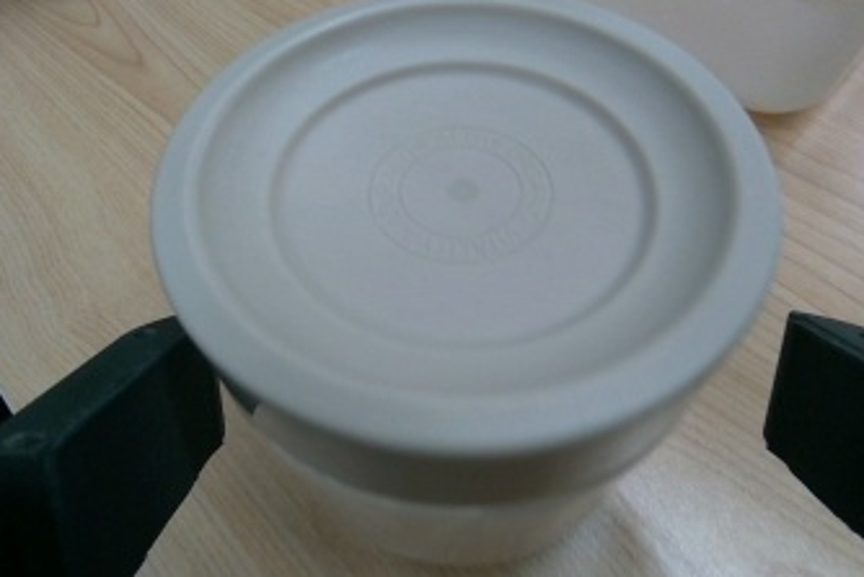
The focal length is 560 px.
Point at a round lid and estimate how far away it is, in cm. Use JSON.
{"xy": [466, 210], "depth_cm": 7.6}
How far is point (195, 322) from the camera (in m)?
0.061
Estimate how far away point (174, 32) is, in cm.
23.8
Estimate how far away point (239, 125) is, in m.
0.081
